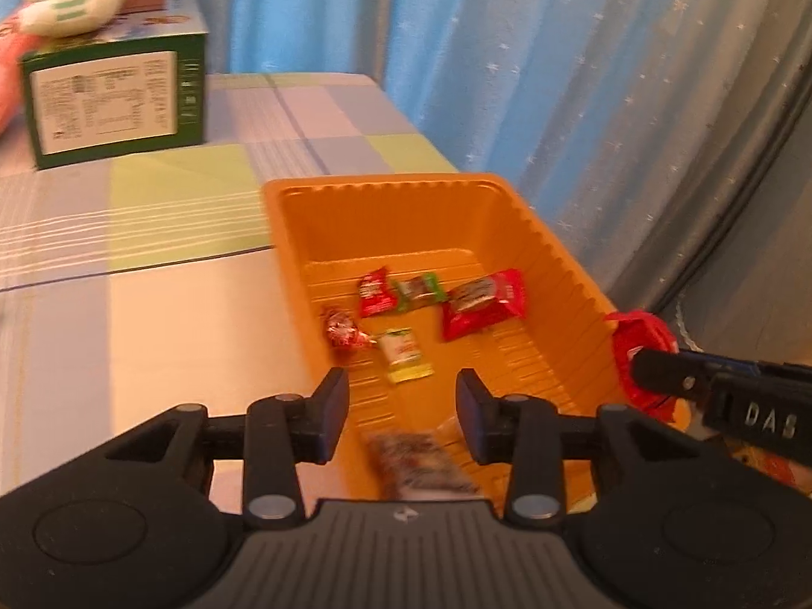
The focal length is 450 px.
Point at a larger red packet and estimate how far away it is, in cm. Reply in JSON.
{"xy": [484, 303], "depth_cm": 32.3}
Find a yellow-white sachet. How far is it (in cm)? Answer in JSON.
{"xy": [405, 355], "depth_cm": 30.0}
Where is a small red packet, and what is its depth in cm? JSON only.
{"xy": [375, 293], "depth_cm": 33.1}
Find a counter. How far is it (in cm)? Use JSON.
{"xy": [134, 303], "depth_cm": 28.9}
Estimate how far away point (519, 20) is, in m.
0.69
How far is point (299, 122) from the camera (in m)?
0.53
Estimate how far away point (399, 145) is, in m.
0.54
